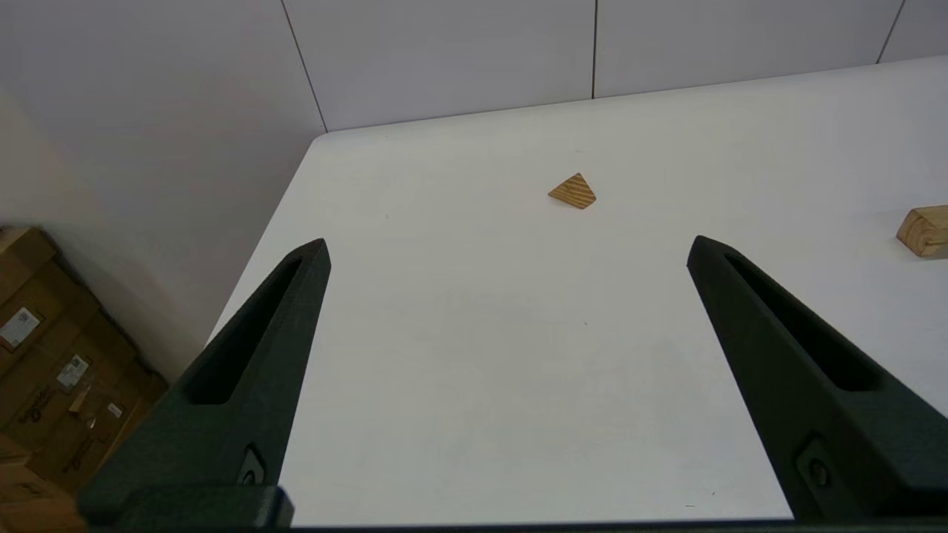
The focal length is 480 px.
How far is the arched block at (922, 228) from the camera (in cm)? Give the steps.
Actual size ≈ 4.0 cm
Edges: (922, 207), (922, 257)
Size in the image = 257 − 207 = 50 px
Distance = focal length × actual size / size in the image = 480 × 4.0 / 50 = 38.4 cm
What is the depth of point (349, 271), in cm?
45.9
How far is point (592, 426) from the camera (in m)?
0.31
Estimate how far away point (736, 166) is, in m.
0.52
